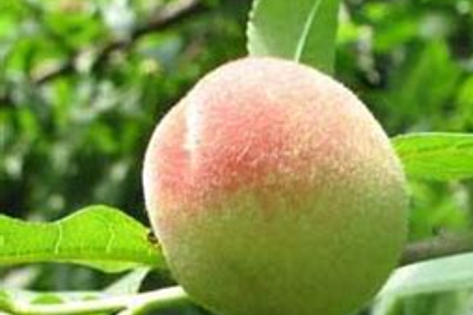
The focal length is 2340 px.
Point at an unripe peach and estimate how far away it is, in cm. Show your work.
Location: (276, 196)
Endpoints: (202, 79), (351, 310)
Size in the image = √((351 − 202)² + (310 − 79)²) = 275 px
Physical size ≈ 5.0 cm
Distance = focal length × physical size ÷ size in the image = 2340 × 5.0 ÷ 275 = 42.5 cm
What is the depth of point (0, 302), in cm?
47.6
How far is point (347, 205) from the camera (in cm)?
42.0
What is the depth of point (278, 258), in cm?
41.8
